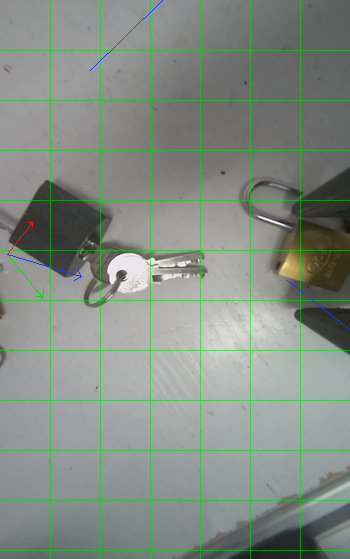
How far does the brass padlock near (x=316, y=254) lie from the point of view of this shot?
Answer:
about 8.7cm
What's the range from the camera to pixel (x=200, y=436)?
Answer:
about 11.0cm
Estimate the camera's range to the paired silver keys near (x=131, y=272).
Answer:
about 10.1cm
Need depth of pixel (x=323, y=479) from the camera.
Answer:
about 10.6cm
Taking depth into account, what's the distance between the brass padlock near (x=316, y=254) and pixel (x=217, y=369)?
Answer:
about 6.6cm
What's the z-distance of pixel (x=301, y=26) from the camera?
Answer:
about 8.6cm
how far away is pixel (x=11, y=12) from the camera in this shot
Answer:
about 9.9cm
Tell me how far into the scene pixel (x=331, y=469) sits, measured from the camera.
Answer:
about 10.5cm
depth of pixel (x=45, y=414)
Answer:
about 11.7cm
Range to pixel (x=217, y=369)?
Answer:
about 10.6cm
